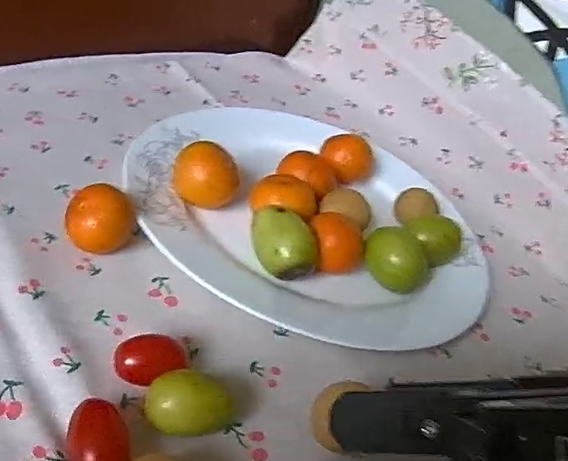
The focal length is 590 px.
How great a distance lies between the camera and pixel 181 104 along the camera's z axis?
0.389m

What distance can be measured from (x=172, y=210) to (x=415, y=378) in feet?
0.440

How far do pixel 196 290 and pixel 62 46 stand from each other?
23.6 cm

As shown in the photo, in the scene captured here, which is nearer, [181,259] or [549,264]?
[181,259]

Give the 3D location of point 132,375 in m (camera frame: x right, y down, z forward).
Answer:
(-0.053, 0.050, 0.197)

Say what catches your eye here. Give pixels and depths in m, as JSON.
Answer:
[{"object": "green fruit", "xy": [187, 402], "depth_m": 0.183}]

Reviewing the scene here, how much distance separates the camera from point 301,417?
21.6 centimetres

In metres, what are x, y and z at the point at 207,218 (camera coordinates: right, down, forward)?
(-0.037, -0.006, 0.287)

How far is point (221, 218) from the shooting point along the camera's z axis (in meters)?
0.291

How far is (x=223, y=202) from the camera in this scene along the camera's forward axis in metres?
0.290

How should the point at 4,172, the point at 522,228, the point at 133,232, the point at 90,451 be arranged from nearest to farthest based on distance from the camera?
the point at 90,451, the point at 133,232, the point at 4,172, the point at 522,228

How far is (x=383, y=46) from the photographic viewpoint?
1.506ft

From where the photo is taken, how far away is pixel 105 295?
23.5cm

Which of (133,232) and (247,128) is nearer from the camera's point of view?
(133,232)

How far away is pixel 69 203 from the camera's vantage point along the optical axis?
0.815 feet

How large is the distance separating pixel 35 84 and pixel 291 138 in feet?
0.557

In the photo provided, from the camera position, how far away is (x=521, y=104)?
1.264 ft

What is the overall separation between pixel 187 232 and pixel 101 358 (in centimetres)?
7.7
